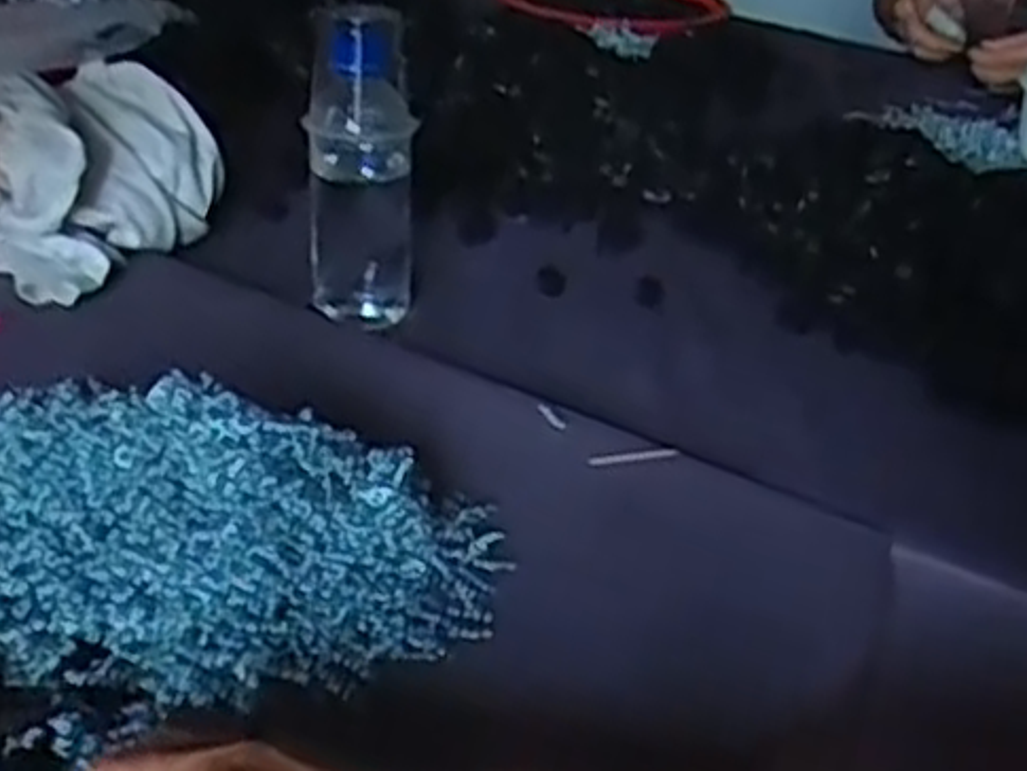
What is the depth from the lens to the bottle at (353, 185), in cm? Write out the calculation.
Edge pixels: (366, 5), (351, 321)
Physical size across the view ≈ 18.3 cm
Size in pixels = √((366 - 351)² + (321 - 5)²) = 316 px
Focal length ≈ 1320 px
Distance = focal length × physical size / size in pixels = 1320 × 18.3 / 316 = 76.4 cm
